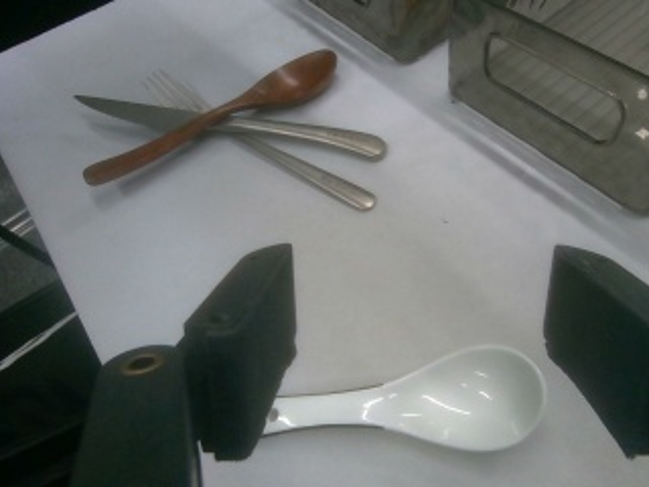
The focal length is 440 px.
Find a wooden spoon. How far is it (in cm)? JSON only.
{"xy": [299, 80], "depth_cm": 30.3}
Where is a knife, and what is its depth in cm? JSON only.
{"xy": [159, 116], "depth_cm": 30.5}
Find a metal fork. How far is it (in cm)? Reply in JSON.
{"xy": [173, 94], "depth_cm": 33.0}
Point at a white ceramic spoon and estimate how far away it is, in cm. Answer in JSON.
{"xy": [465, 404], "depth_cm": 18.9}
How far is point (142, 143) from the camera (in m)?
0.309
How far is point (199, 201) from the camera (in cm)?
27.6
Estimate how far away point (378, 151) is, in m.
0.276
